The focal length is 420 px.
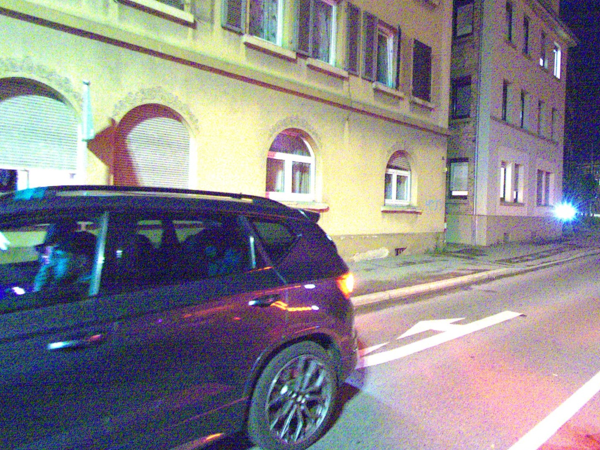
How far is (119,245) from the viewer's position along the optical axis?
79.7 inches

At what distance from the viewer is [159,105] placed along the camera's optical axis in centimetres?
734

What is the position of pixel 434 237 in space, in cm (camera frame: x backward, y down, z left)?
(-1294, 38, -424)

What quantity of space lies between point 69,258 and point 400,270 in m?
7.79

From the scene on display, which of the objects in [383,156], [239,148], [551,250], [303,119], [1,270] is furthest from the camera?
[551,250]

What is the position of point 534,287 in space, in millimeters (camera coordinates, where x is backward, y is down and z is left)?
(-7971, 1172, -4574)

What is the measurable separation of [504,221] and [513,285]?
29.7ft

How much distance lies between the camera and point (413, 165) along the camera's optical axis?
1230 cm

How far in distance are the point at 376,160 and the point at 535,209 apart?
11.6 meters

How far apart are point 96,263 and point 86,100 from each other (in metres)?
4.32

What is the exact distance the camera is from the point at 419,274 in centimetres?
870

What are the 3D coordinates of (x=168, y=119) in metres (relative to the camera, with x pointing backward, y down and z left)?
(-7.42, -1.79, 2.30)

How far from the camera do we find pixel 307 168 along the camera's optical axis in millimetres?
10096

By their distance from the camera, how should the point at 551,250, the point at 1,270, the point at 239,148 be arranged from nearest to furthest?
the point at 1,270 → the point at 239,148 → the point at 551,250

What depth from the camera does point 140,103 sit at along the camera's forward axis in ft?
23.1

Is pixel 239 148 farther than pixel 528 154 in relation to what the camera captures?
No

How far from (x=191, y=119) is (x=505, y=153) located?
13.4 metres

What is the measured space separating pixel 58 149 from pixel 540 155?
19335 millimetres

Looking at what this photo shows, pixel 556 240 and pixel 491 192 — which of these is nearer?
pixel 491 192

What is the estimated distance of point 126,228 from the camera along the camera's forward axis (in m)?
2.22

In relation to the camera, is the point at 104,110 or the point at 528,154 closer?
the point at 104,110

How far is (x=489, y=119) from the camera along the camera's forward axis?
601 inches

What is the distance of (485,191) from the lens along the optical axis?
1543 centimetres
